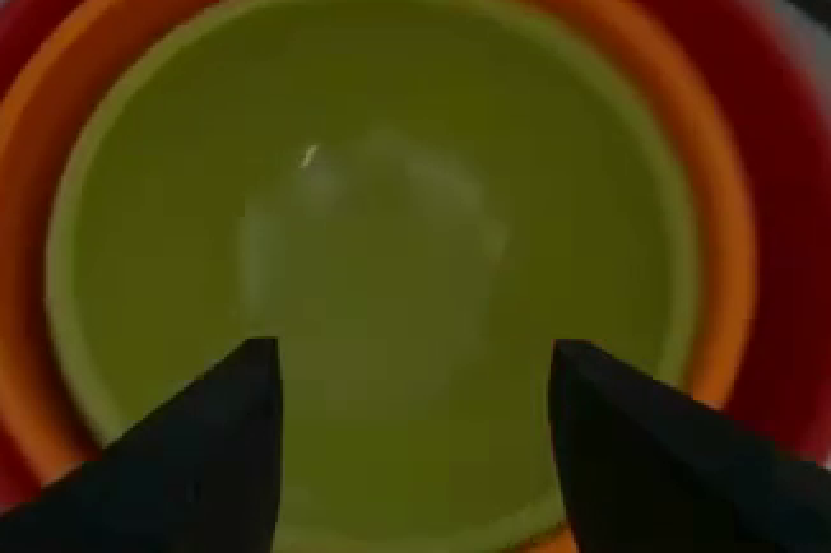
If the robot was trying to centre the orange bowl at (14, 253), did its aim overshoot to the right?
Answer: Yes.
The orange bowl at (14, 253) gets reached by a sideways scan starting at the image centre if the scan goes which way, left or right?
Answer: Left.
